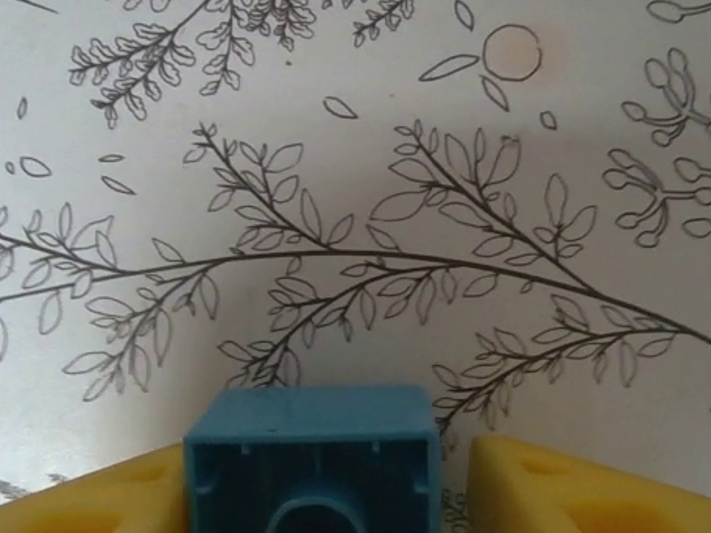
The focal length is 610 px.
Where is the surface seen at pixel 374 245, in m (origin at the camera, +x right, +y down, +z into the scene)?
(0.003, -0.003, 0.096)

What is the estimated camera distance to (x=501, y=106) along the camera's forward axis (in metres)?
0.094

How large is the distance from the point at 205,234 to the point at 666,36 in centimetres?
7.8

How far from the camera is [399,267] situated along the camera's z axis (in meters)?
0.097

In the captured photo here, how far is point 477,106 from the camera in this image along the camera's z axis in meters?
0.094

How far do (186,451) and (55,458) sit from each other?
37mm

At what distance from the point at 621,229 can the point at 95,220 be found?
83mm

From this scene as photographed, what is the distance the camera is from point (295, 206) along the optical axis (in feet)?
0.315

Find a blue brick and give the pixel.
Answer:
(307, 525)

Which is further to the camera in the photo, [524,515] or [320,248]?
[320,248]

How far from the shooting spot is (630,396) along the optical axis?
9.8 cm

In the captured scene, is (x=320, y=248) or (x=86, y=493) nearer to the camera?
(x=86, y=493)

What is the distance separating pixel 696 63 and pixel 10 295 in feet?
0.377

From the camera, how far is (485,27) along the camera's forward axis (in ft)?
0.304

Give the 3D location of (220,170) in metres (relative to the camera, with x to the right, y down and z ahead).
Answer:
(-0.021, -0.015, 0.096)

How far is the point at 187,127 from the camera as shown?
9.5cm

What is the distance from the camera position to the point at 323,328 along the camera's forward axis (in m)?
0.098
